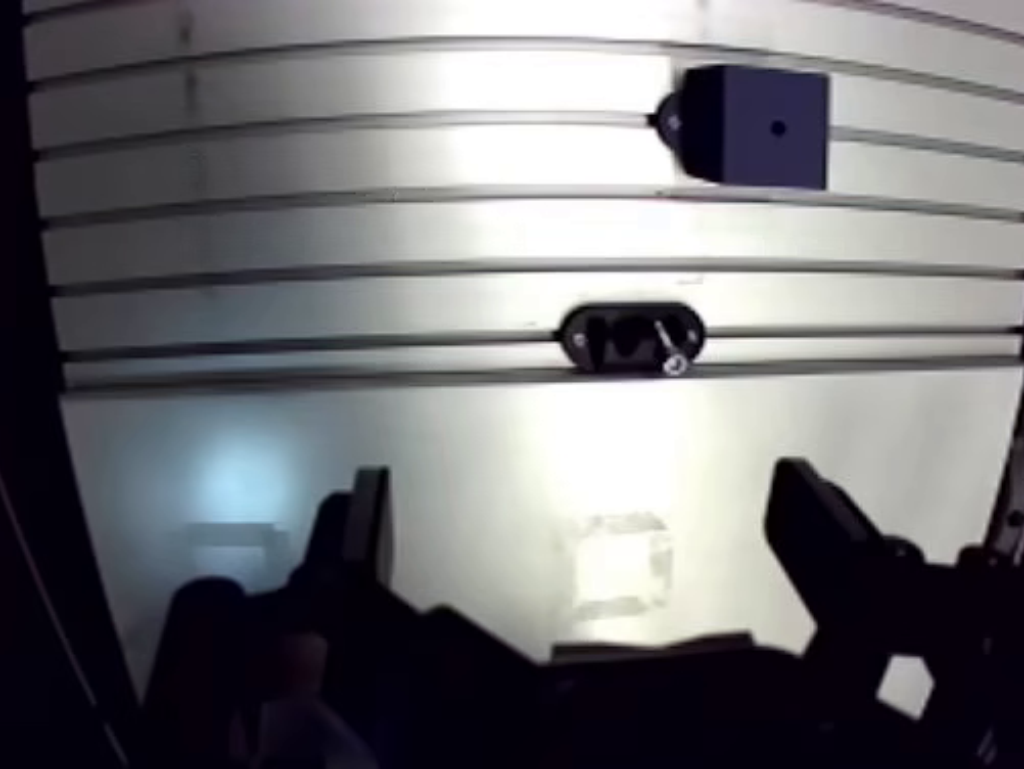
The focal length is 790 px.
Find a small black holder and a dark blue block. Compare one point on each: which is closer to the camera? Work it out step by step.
Small black holder: pixel (603, 338), depth ≈ 52.7 cm
Dark blue block: pixel (751, 152), depth ≈ 43.0 cm
Comparison: 43.0 < 52.7
Closer to the camera: dark blue block
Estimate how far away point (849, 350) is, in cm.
55.2
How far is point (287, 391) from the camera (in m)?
0.536
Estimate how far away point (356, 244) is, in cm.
51.5
